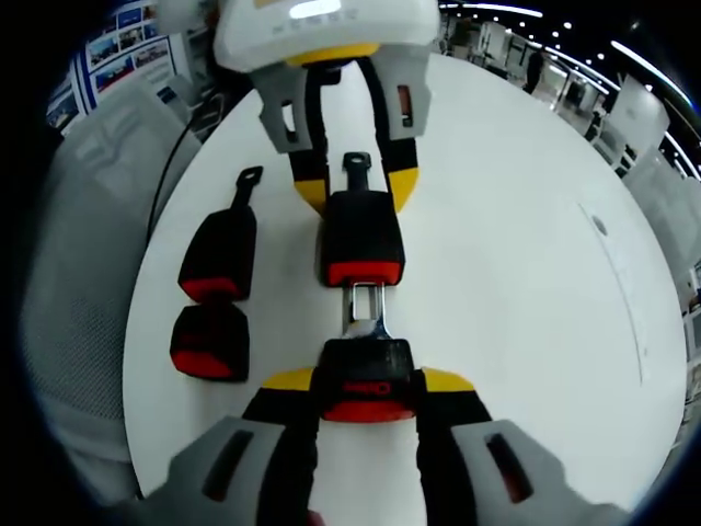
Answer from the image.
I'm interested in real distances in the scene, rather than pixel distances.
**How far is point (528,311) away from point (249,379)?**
Approx. 21.2 centimetres

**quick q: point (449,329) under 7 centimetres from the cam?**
No

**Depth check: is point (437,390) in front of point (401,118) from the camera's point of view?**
Yes

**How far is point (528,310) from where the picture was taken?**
Approx. 14.9 centimetres

